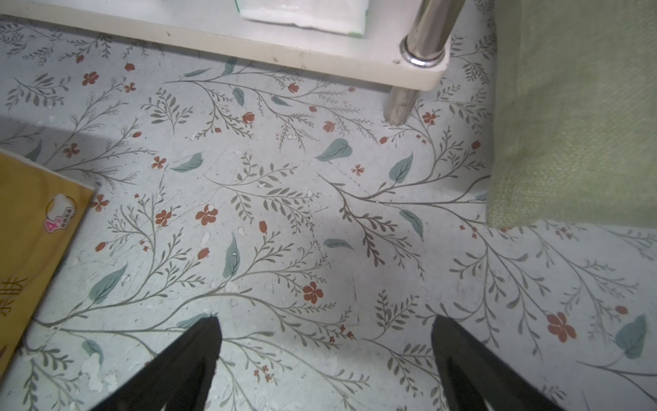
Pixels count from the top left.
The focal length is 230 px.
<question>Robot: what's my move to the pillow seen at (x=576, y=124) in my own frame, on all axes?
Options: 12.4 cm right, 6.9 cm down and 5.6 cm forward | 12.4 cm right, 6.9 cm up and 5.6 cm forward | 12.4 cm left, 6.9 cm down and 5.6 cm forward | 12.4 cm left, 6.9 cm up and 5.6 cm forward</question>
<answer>12.4 cm right, 6.9 cm up and 5.6 cm forward</answer>
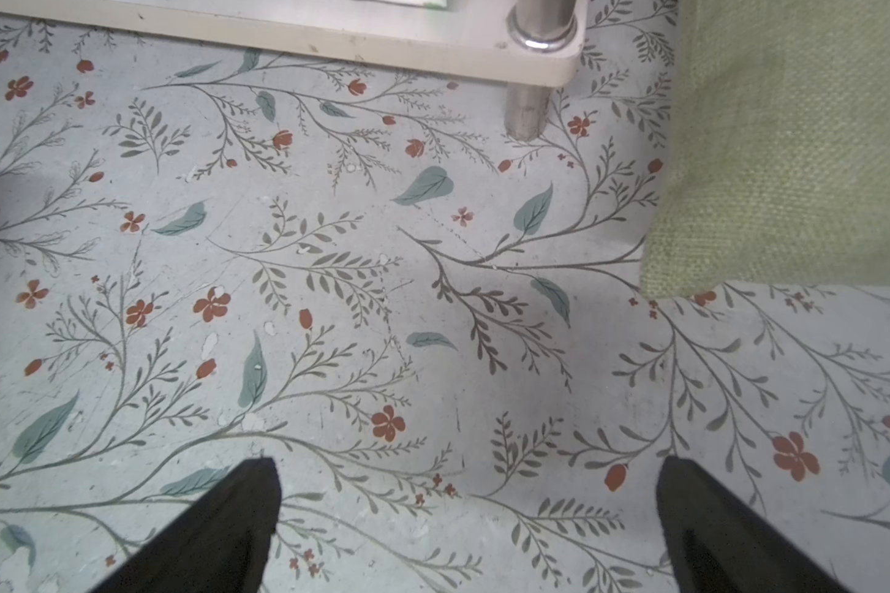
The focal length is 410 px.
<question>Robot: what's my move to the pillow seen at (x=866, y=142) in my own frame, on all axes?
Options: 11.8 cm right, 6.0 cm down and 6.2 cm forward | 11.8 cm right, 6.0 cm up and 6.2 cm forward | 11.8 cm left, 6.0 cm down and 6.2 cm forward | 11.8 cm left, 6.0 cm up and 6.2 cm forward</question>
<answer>11.8 cm right, 6.0 cm up and 6.2 cm forward</answer>
